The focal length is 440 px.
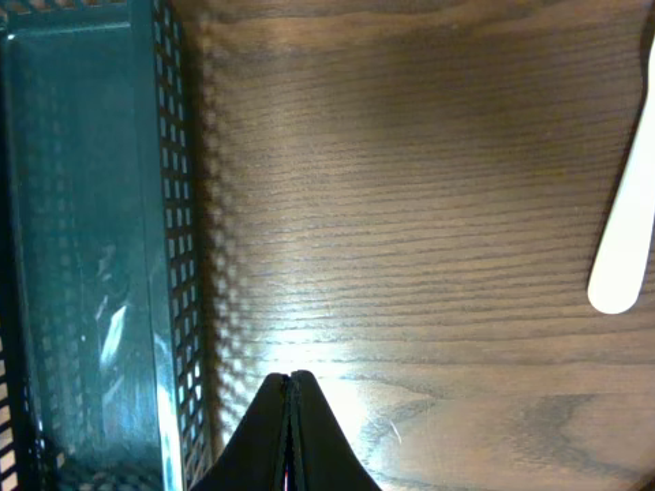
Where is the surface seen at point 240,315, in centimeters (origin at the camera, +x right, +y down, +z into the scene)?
(-4.6, 3.7, 23.2)

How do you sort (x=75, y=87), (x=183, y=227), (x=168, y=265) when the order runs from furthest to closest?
(x=75, y=87), (x=183, y=227), (x=168, y=265)

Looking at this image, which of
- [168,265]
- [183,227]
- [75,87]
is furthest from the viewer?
[75,87]

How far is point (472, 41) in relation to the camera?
22.0 centimetres

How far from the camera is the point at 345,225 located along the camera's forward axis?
0.747ft

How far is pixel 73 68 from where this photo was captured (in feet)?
0.717

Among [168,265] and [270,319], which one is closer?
[168,265]

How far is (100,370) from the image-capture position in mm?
233

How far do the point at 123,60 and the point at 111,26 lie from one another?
18 millimetres

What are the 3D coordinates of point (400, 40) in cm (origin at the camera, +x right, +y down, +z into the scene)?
(3.5, -10.1, 22.0)

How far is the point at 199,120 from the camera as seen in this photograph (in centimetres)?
22.3

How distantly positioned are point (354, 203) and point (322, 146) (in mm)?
33

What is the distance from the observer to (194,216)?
21.6 cm

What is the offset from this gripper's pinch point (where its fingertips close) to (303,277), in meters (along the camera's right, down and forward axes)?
(-0.004, -0.018, 0.136)

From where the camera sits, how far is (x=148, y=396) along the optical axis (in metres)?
0.234

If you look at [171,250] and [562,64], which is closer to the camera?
[171,250]

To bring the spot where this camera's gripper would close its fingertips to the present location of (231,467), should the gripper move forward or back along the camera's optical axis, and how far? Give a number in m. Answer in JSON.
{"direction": "back", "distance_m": 0.034}

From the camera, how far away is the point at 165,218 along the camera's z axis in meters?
0.166

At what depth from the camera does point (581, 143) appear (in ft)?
0.734

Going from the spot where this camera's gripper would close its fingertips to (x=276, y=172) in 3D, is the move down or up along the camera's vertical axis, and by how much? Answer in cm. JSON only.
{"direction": "up", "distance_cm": 7.2}

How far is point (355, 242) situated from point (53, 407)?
0.191 m

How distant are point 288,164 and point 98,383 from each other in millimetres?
159

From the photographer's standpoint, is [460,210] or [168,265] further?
[460,210]

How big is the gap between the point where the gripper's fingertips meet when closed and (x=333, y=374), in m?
0.144

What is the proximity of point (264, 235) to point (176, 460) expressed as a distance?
111mm

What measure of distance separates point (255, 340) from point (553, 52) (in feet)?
0.670

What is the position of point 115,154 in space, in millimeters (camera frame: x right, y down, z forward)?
(-112, -48, 223)
